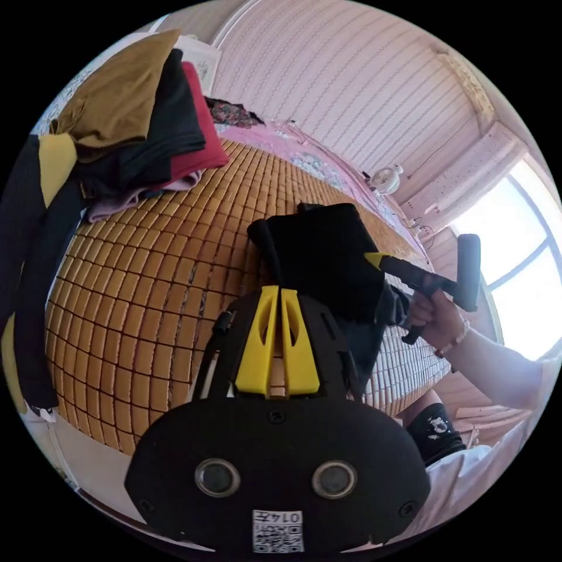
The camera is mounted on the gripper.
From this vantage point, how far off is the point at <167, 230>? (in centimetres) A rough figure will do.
22 cm

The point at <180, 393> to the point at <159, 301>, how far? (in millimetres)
113 mm

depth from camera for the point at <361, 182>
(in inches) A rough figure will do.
40 in

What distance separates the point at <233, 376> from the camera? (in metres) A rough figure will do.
0.06 m

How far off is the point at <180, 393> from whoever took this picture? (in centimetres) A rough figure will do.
14 cm

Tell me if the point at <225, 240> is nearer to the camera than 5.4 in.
no

